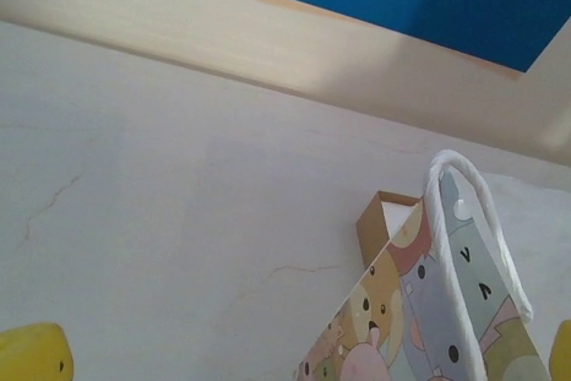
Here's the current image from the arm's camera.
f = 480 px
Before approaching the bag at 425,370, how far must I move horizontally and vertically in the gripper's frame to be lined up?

right 46 mm, down 81 mm

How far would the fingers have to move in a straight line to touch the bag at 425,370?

114 mm

